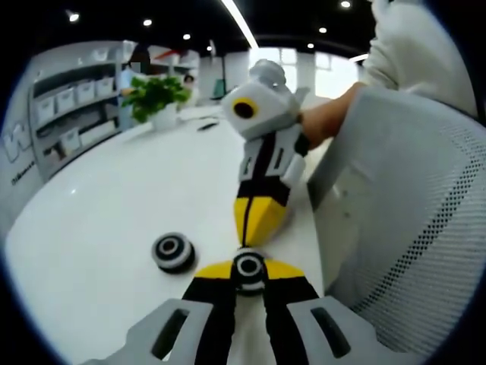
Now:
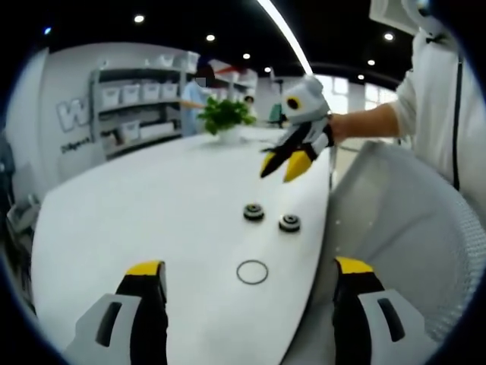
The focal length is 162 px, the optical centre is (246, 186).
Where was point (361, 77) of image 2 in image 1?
[310, 45]
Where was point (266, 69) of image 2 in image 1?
[208, 48]
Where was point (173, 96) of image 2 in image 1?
[109, 91]
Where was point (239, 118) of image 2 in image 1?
[171, 96]
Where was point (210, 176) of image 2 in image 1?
[126, 181]
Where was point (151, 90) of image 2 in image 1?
[86, 89]
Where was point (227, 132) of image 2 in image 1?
[158, 115]
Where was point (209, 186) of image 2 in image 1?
[119, 201]
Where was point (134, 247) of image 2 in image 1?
out of view
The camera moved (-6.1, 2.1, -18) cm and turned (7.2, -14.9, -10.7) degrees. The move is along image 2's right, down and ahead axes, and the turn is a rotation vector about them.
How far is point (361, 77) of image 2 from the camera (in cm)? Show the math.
Match in image 1: (310, 45)
Lens distortion: too large to triangulate
Depth: about 315.0 cm
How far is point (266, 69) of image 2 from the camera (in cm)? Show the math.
Match in image 1: (208, 48)
Lens distortion: too large to triangulate
Depth: about 432.6 cm
